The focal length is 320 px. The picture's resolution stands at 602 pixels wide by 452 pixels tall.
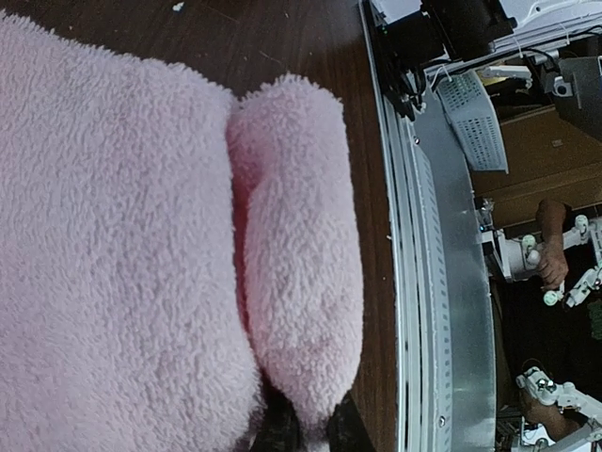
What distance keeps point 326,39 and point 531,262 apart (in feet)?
2.757

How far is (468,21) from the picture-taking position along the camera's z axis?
0.249m

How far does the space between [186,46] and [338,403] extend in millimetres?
135

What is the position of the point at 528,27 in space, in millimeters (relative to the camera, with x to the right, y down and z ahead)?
(407, -385, 402)

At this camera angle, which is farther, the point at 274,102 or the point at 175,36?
the point at 175,36

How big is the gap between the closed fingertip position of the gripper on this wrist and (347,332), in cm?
2.9

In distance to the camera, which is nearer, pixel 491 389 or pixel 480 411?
pixel 480 411

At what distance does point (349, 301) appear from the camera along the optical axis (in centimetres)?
8.6

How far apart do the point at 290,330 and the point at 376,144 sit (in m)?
0.192

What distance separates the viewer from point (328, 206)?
0.264 ft

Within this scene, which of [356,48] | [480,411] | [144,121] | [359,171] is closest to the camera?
[144,121]

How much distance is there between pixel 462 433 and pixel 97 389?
0.380 meters

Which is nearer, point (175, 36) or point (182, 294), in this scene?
point (182, 294)

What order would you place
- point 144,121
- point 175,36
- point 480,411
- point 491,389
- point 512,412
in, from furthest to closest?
point 512,412 → point 491,389 → point 480,411 → point 175,36 → point 144,121

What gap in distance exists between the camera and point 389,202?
0.226 metres

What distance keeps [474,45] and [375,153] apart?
0.192 meters

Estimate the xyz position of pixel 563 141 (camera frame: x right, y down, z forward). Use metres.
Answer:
(1.940, -0.714, 1.800)

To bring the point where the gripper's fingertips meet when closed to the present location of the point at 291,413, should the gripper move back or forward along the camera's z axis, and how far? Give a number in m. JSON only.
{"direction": "back", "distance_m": 0.019}

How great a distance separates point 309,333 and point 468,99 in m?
0.666

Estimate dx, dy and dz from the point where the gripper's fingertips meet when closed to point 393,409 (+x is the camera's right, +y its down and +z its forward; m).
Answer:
(0.051, 0.054, 0.078)

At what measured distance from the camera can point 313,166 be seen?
0.258 feet

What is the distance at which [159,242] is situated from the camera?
61 mm

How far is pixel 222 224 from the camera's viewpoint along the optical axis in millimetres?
73

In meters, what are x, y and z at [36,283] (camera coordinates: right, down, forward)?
(-0.049, 0.009, 0.042)

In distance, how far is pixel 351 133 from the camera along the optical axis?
0.662 feet

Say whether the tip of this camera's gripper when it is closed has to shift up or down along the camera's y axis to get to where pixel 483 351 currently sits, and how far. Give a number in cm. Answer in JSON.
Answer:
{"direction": "down", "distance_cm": 14.2}

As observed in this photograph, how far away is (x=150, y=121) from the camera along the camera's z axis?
0.206 ft
